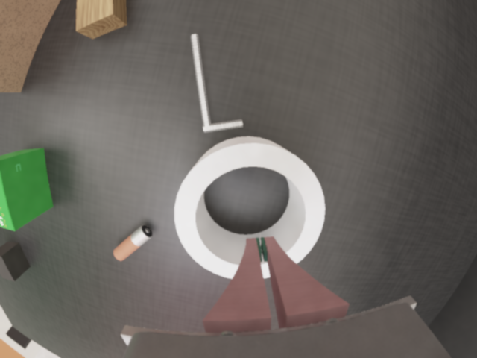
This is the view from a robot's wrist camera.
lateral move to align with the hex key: 4.1cm to the left
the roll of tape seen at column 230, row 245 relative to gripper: 2.0cm to the left, 2.7cm down and 4.0cm forward
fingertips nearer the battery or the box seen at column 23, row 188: the battery
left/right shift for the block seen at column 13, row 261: 33.6cm to the left
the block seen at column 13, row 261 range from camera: 18.8cm
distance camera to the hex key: 16.5cm
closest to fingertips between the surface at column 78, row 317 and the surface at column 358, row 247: the surface at column 358, row 247
